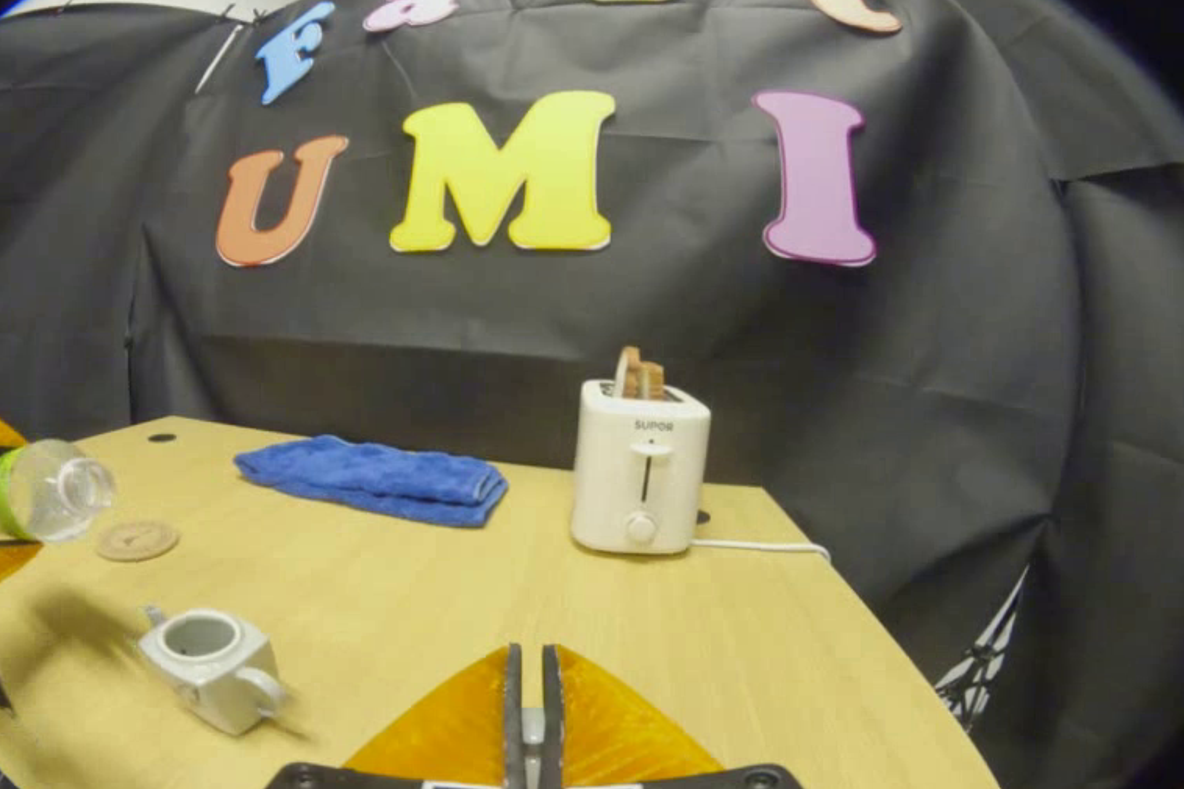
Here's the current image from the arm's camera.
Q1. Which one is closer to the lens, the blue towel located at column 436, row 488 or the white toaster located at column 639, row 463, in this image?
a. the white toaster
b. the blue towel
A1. a

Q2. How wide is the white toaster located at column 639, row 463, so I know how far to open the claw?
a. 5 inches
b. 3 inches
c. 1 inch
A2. a

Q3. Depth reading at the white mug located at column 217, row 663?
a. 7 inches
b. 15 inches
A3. a

